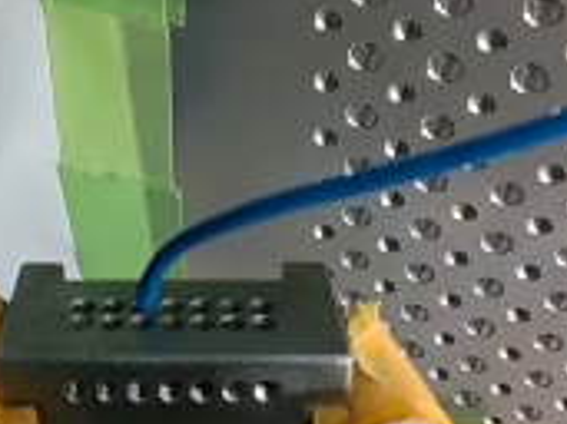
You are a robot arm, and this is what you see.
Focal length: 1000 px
Is the separation between point <452, 233> and the camera under 16 centimetres?
Answer: No
Is the separation between point <137, 64> and the camera under 70 centimetres?
Answer: Yes
Is the separation between point <382, 286> and the camera under 14 centimetres?
Answer: No
Is the separation between point <416, 120> and the camera under 10 centimetres?
Answer: No
